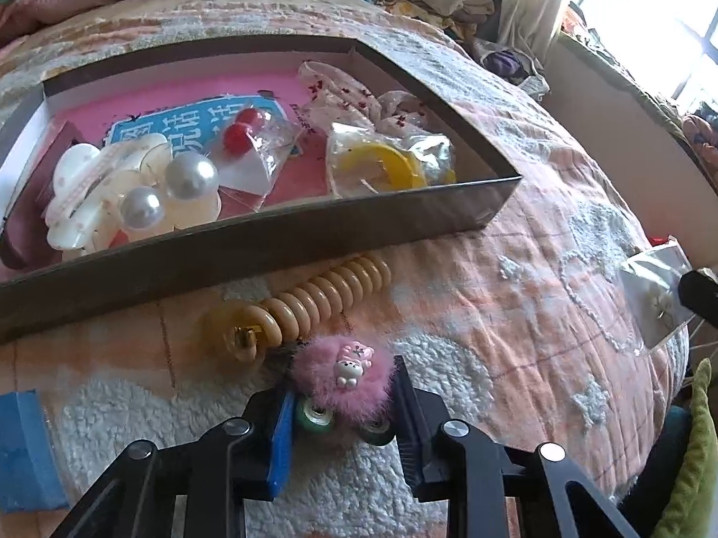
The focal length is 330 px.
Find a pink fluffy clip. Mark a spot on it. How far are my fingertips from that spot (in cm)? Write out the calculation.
Where the fingertips would meet: pixel (343, 373), depth ~ 13.1 cm
Pink fluffy clip: pixel (346, 375), depth ~ 9.8 cm
Ahead = object depth - fingertip depth = 9.8 - 13.1 = -3.3 cm
Right of the fingertips ~ 0.1 cm
Down from the fingertips ~ -0.8 cm
Total distance = sqrt(ahead**2 + right**2 + down**2) = sqrt((-3.3)**2 + 0.1**2 + (-0.8)**2) = 3.4 cm
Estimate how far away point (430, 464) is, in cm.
6.8
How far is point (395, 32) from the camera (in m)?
0.46
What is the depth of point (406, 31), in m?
0.49
